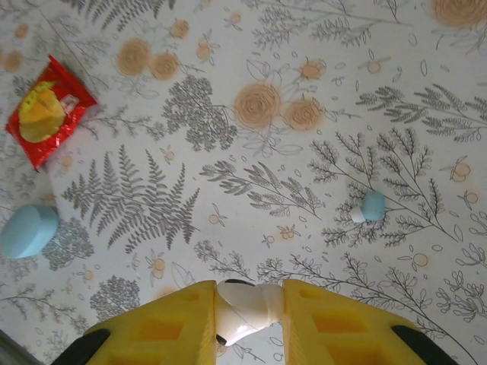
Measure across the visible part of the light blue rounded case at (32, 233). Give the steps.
True size ≈ 4.4 cm
Edges: (11, 216), (46, 244)
Size in pixels = sqrt((46 - 11)^2 + (244 - 216)^2) = 45 px
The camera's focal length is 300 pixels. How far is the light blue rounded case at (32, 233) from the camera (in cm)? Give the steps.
Distance = focal length * true size / size in pixels = 300 * 4.4 / 45 = 29.3 cm
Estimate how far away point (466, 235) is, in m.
0.201
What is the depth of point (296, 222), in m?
0.236
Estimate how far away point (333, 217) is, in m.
0.228
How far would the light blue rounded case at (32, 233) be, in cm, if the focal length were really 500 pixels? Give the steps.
Distance = focal length * true size / size in pixels = 500 * 4.4 / 45 = 48.9 cm
